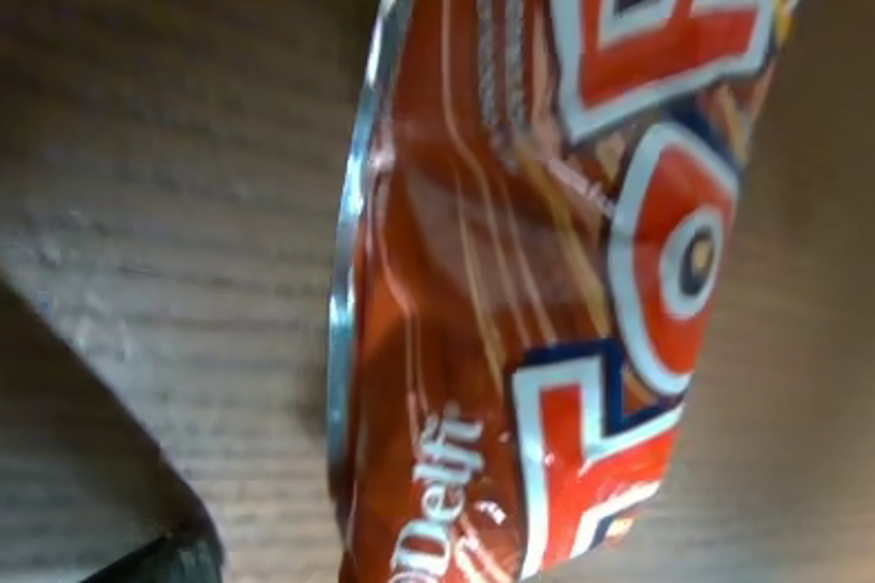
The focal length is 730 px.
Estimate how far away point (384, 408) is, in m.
0.082
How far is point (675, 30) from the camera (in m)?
0.072
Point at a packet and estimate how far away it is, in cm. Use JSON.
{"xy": [579, 30], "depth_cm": 6.9}
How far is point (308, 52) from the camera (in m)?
0.073
